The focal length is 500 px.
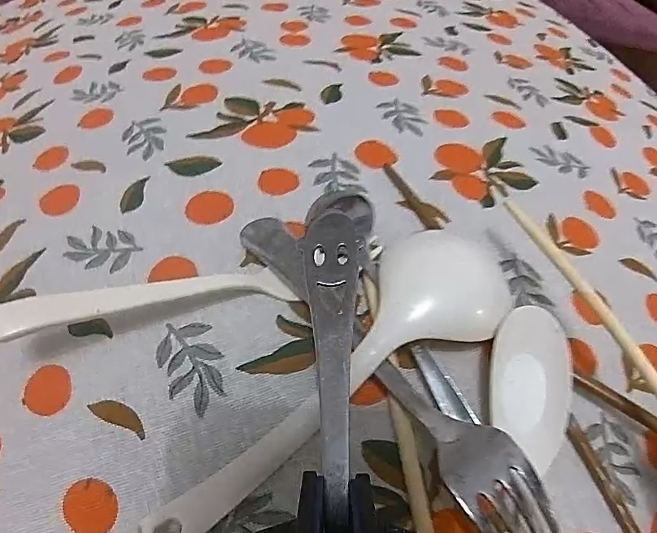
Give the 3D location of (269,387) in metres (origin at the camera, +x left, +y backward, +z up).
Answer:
(0.021, -0.169, -0.042)

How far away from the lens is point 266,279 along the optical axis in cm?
19.6

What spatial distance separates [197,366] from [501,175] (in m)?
0.180

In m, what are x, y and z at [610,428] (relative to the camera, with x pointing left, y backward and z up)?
(-0.112, -0.168, -0.059)

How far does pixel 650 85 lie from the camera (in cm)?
90.7

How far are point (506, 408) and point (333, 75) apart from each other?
0.742 feet

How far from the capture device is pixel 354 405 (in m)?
0.168

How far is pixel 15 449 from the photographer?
0.146 meters

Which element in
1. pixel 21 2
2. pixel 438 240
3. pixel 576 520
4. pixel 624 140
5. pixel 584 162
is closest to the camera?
pixel 576 520

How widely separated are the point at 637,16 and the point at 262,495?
109.9 cm

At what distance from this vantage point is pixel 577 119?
0.303m

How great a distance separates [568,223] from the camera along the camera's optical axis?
236mm

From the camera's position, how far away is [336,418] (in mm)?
125

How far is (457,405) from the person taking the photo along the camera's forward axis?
0.555 feet

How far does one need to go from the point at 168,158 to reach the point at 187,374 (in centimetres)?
12.1

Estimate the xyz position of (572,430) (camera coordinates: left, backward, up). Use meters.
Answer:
(-0.093, -0.165, -0.058)

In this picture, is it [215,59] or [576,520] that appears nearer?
[576,520]

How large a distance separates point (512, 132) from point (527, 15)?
0.237 metres

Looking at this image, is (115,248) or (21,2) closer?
(115,248)

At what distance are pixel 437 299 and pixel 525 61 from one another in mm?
272

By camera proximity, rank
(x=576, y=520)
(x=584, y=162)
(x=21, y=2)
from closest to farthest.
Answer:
(x=576, y=520) < (x=584, y=162) < (x=21, y=2)

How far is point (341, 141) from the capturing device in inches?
10.05

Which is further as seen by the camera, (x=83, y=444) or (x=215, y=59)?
(x=215, y=59)
